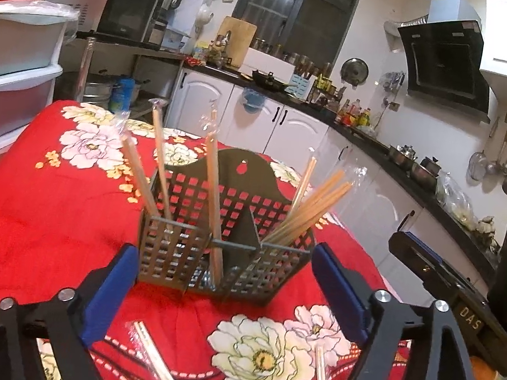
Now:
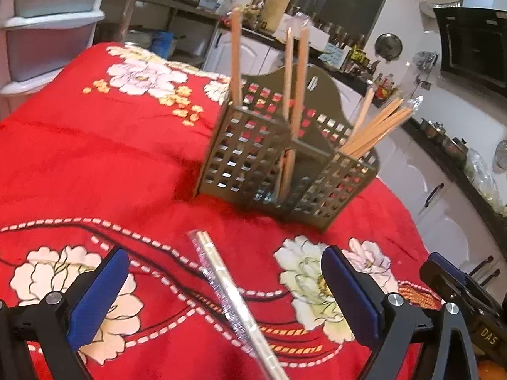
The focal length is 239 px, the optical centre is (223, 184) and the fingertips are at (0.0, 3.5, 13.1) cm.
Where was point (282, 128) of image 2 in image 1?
[201, 232]
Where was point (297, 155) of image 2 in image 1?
[224, 249]
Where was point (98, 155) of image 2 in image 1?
[47, 244]
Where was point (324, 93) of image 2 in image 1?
[256, 174]
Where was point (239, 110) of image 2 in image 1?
[155, 219]
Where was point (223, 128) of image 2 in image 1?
[144, 232]
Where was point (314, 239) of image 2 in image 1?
[254, 315]
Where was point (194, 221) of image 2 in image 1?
[131, 312]
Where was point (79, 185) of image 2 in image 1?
[33, 277]
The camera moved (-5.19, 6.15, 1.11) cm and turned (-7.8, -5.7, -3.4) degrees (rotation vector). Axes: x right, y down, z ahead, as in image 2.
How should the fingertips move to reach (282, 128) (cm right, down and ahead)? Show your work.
Same point in image 1: (201, 232)
Lens distortion: small
Without the rotation = (201, 232) rotated by (7.8, 5.7, 3.4) degrees = (223, 198)
Parallax in y = 198 - 128 = 70 px
Pixels from centre = 198 - 184 = 14 px
Depth = (focal length · move down - pixels from centre · move ahead) / parallax = (239 · 6.15 - 14 · 1.11) / 70 = (1469.85 - 15.54) / 70 = 1454.31 / 70 = 20.8 cm
Right of the camera ≈ 5.3 cm
Down from the camera ≈ -5.1 cm
From the fingertips = (right, down, depth) - fingertips = (5.3, -5.1, 20.8) - (0.0, 3.5, 13.1) = (5.3, -8.6, 7.7) cm
Would closing now pinch that exact spot? no
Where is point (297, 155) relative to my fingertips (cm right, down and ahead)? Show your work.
Same point in image 1: (224, 249)
Lens distortion: small
Without the rotation = (224, 249) rotated by (7.8, 5.7, 3.4) degrees = (245, 216)
Parallax in y = 216 - 155 = 61 px
Pixels from centre = 216 - 184 = 32 px
Depth = (focal length · move down - pixels from centre · move ahead) / parallax = (239 · 6.15 - 32 · 1.11) / 61 = (1469.85 - 35.52) / 61 = 1434.33 / 61 = 23.5 cm
Right of the camera ≈ 7.6 cm
Down from the camera ≈ -3.0 cm
From the fingertips = (right, down, depth) - fingertips = (7.6, -3.0, 23.5) - (0.0, 3.5, 13.1) = (7.6, -6.5, 10.4) cm
Would closing now pinch that exact spot? no
